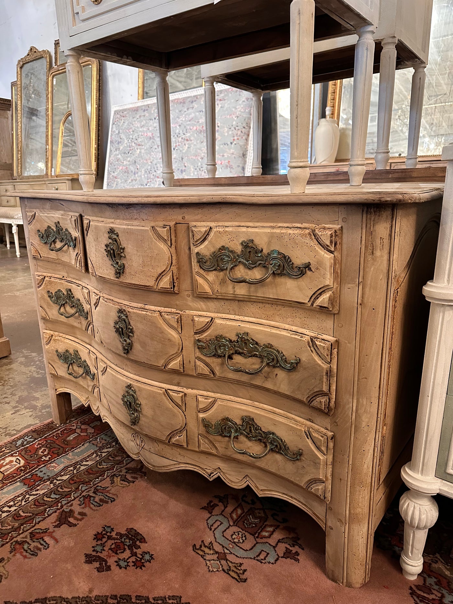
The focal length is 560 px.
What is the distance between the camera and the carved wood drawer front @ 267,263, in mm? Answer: 1333 mm
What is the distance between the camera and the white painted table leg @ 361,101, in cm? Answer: 153.5 cm
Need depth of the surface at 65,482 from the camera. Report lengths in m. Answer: 1.883 m
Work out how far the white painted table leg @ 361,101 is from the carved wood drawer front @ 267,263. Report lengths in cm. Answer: 56.9 cm
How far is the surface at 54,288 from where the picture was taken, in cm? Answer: 201.0 cm
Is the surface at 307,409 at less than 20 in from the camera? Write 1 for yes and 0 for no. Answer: 0
